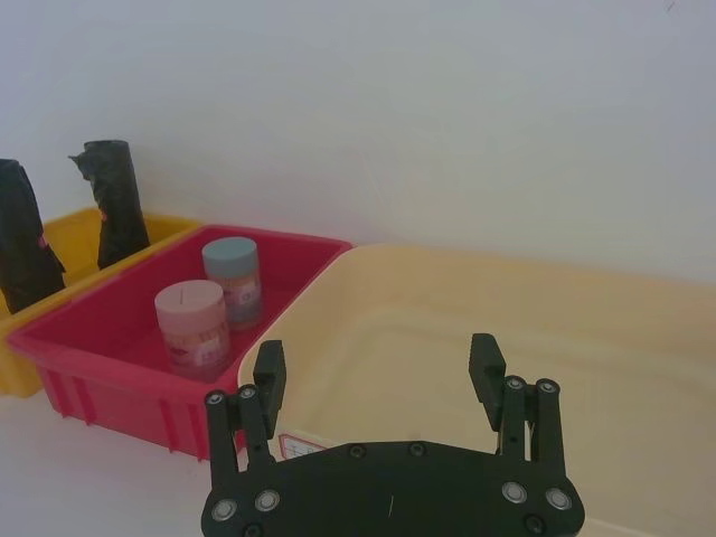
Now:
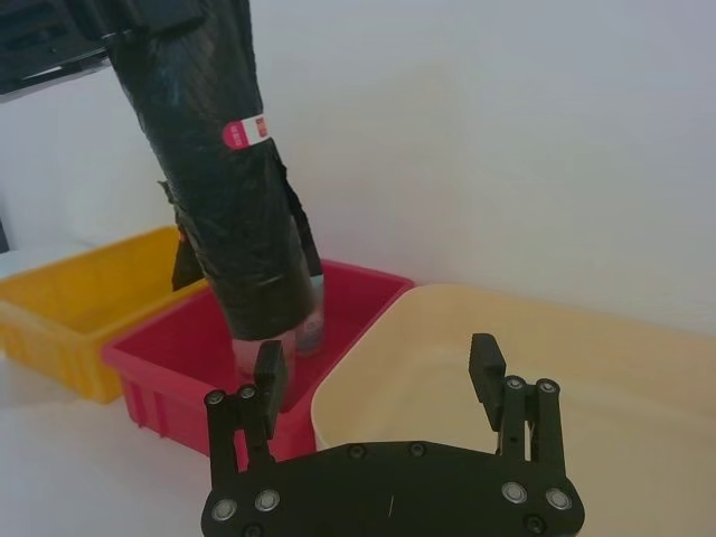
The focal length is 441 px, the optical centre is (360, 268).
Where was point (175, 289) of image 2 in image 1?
[100, 269]
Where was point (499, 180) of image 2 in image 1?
[426, 133]
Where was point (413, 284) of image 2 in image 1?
[350, 246]
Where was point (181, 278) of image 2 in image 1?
[106, 258]
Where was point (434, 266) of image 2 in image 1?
[370, 227]
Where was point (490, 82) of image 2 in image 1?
[409, 29]
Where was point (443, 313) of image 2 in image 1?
[382, 273]
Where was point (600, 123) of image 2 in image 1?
[519, 67]
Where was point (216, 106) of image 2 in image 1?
moved
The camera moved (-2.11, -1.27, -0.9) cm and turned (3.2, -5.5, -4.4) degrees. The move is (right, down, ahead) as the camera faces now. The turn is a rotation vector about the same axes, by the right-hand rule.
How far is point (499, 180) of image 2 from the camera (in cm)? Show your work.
Match in image 1: (426, 133)
Lens distortion: small
Corrected for the turn = (426, 133) rotated by (-3.2, 5.5, 4.4) degrees = (478, 164)
Parallax in x = 478 − 499 = -21 px
Pixels from centre = 478 − 360 = 118 px
Depth = (focal length × move right − pixels from centre × move ahead) ÷ parallax = (441 × (-2.11) − 118 × (-0.9)) ÷ (-21) = (-930.51 − (-106.2)) ÷ (-21) = -824.31 ÷ (-21) = 39.3 cm
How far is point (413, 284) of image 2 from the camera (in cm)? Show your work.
Match in image 1: (350, 246)
Lens distortion: small
Corrected for the turn = (350, 246) rotated by (-3.2, 5.5, 4.4) degrees = (393, 272)
Parallax in x = 393 − 413 = -20 px
Pixels from centre = 393 − 360 = 33 px
Depth = (focal length × move right − pixels from centre × move ahead) ÷ parallax = (441 × (-2.11) − 33 × (-0.9)) ÷ (-20) = (-930.51 − (-29.7)) ÷ (-20) = -900.81 ÷ (-20) = 45.0 cm
